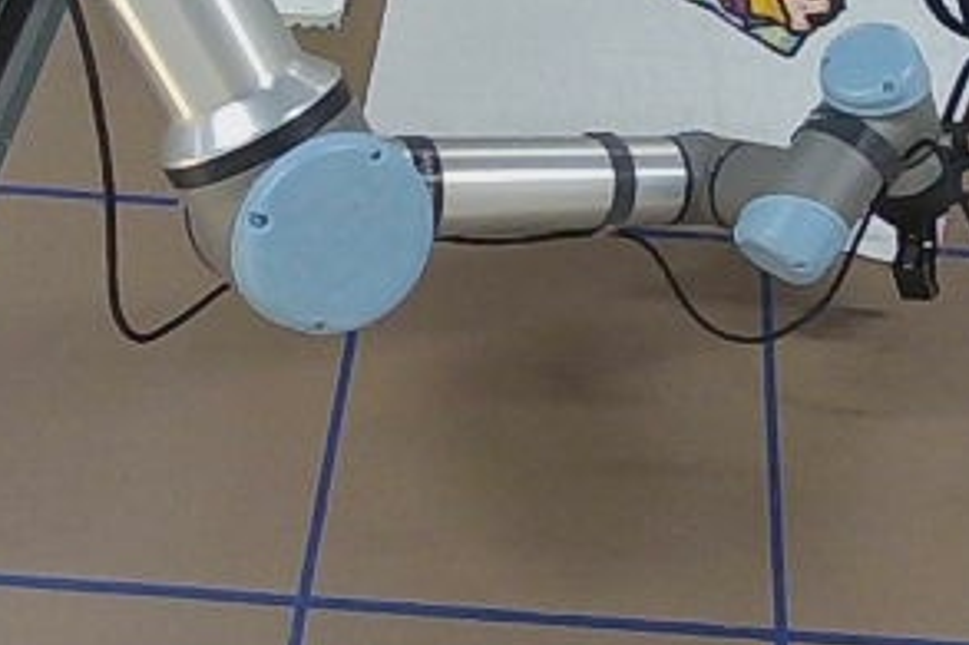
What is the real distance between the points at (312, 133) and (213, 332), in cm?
56.5
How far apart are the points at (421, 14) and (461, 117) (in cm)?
16.7
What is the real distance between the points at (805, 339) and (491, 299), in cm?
30.5
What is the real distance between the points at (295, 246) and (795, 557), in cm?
58.2
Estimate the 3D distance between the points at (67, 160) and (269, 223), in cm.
73.7
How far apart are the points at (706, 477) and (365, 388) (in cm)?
32.4
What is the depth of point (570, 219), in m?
0.94
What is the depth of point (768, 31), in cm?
140.4
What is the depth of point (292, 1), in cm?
141.7
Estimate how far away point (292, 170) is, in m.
0.65
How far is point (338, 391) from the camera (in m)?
1.14
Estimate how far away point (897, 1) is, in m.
1.44
